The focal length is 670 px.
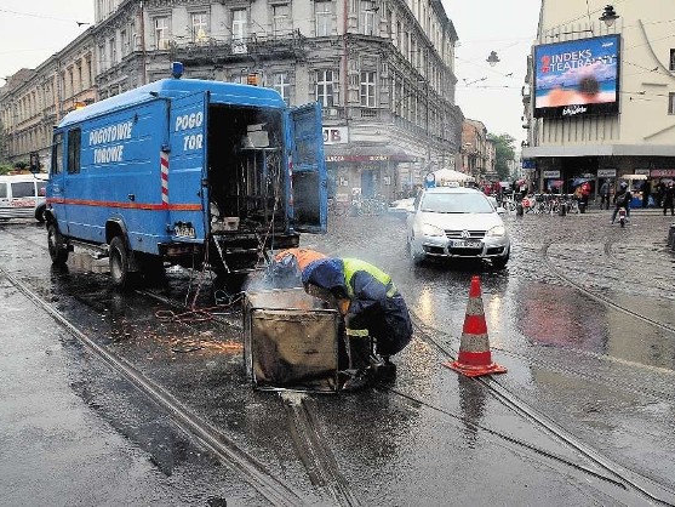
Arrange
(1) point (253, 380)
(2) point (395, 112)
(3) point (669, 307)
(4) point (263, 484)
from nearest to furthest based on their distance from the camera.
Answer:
(4) point (263, 484) < (1) point (253, 380) < (3) point (669, 307) < (2) point (395, 112)

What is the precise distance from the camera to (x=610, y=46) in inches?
1603

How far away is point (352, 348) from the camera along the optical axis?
6.00 meters

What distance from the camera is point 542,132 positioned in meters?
44.5

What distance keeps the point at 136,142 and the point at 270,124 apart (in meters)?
2.07

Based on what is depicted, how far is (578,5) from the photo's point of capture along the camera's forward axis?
4244cm

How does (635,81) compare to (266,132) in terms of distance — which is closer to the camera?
(266,132)

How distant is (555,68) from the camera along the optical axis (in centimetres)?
4224

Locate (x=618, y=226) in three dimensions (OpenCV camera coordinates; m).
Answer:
(11.01, -1.07, 26.22)

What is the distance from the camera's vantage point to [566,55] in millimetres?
41922

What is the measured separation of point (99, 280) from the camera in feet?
40.4

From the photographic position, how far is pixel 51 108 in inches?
2558

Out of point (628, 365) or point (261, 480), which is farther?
point (628, 365)

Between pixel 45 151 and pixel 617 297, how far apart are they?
6514 cm

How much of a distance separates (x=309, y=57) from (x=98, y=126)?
2837cm

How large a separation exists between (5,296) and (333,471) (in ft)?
27.5

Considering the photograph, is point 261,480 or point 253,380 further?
point 253,380

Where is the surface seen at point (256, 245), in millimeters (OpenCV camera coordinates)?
(-1199, -116, 9942)

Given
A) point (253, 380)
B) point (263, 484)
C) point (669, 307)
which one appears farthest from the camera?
point (669, 307)

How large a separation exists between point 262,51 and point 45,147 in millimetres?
37263

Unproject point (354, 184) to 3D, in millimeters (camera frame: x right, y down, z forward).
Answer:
(979, -3944, 38711)

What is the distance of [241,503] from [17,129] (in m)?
86.5

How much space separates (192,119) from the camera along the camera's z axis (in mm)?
9036
